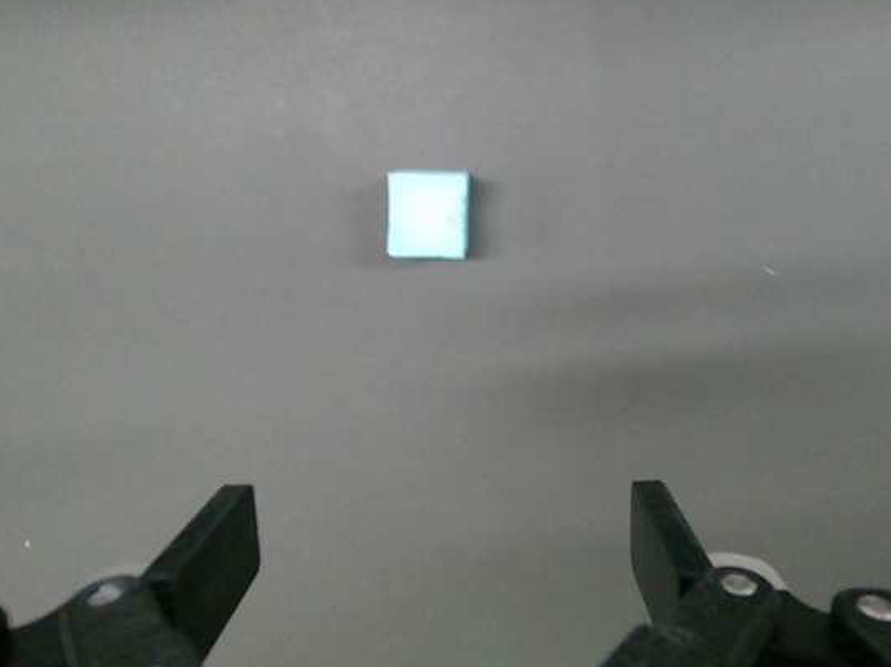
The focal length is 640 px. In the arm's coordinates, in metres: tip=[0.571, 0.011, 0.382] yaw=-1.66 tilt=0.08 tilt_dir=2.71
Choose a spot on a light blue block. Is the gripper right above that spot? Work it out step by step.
Light blue block: at (428, 199)
Going straight down, the gripper lands at: (487, 279)
Gap right in the picture ≈ -0.043 m
Gap up in the picture ≈ 0.070 m
Picture right, in the arm's axes = (cos(yaw), sin(yaw)) = (cos(-1.66), sin(-1.66)) = (-0.089, -0.996)
Picture up, in the arm's axes = (-sin(yaw), cos(yaw)) = (0.996, -0.089)
Move = gap right × picture right + gap up × picture up = -0.043 × (-0.089, -0.996) + 0.070 × (0.996, -0.089) = (0.074, 0.037) m
Goal = tip + move = (0.571, 0.011) + (0.074, 0.037) = (0.645, 0.048) m
Distance to move = √(0.074² + 0.037²) = 0.083 m
Lined up (within 0.02 m)? 0.083 ≥ 0.02, so no
